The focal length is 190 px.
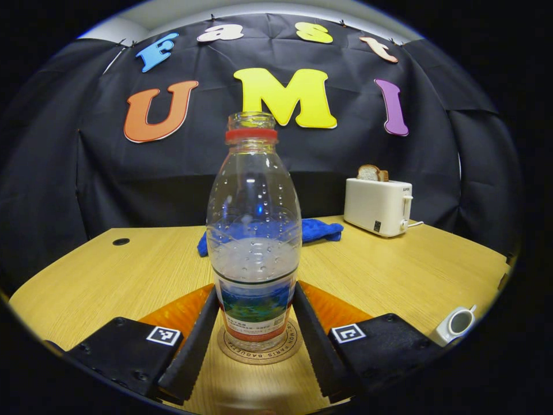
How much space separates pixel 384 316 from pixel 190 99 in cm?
72.8

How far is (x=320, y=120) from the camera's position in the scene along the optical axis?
542 millimetres

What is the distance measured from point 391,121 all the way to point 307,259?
687 mm

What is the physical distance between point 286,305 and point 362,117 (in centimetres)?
70.3

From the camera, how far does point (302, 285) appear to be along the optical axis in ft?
0.441

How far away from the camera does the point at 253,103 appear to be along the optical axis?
1.661ft

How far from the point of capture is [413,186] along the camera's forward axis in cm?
61.1

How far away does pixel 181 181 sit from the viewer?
1.696 feet

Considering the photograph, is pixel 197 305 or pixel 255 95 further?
pixel 255 95

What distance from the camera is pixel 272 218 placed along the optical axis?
96 millimetres

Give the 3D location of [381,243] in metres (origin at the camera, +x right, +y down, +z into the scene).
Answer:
(0.247, 0.092, 0.375)

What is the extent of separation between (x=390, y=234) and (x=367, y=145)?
37.5 centimetres

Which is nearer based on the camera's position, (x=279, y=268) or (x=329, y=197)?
(x=279, y=268)

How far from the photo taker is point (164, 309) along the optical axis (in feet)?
0.284

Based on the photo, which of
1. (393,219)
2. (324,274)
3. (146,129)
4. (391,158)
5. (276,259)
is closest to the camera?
(276,259)

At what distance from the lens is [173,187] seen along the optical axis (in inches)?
20.28

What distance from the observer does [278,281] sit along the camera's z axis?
100 mm

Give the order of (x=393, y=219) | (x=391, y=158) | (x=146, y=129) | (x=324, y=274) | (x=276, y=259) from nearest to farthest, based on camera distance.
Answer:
(x=276, y=259) → (x=324, y=274) → (x=393, y=219) → (x=146, y=129) → (x=391, y=158)

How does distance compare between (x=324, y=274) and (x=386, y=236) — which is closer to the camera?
(x=324, y=274)

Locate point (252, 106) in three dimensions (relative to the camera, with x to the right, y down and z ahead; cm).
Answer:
(-6.9, -36.8, 50.8)

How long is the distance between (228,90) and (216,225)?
2.048ft

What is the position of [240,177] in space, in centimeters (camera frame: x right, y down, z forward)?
(-1.9, -1.8, 9.5)

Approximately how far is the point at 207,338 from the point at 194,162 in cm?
54.3
